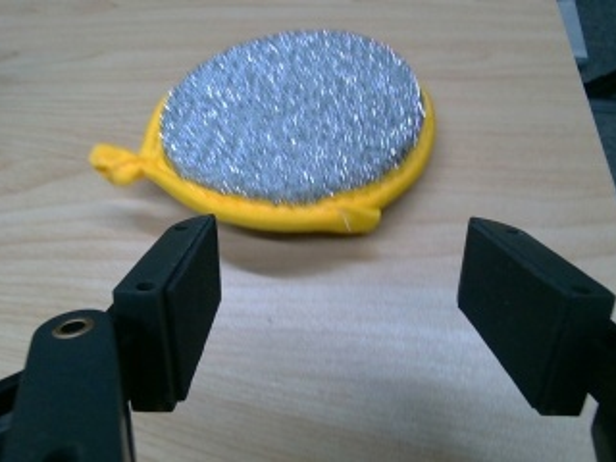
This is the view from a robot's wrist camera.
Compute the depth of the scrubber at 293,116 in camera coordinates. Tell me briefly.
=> Around 16.2cm.
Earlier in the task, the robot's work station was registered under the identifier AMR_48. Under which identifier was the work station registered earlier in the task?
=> AMR_48
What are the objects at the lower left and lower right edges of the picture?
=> They are the dark fingers of the gripper.
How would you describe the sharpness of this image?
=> The image is somewhat soft and grainy, with slight blurring.
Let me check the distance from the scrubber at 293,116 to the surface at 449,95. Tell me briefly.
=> ~9.1cm
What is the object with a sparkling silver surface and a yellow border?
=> It appears to be an oval scrubbing sponge.
